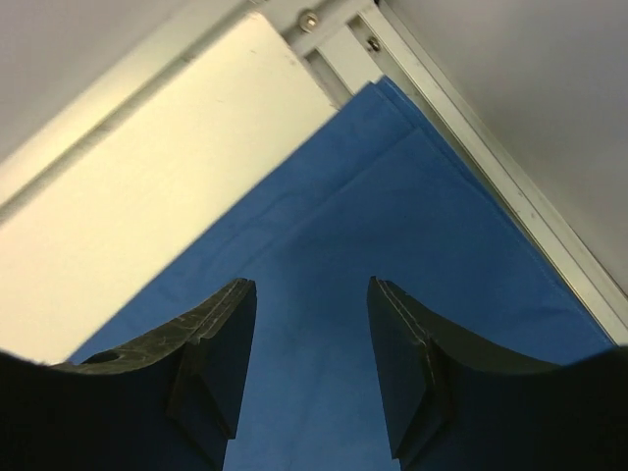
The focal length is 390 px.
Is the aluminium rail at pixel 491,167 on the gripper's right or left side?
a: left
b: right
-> b
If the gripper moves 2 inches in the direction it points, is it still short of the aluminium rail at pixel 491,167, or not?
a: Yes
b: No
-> a
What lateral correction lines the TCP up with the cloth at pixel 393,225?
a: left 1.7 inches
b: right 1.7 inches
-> b
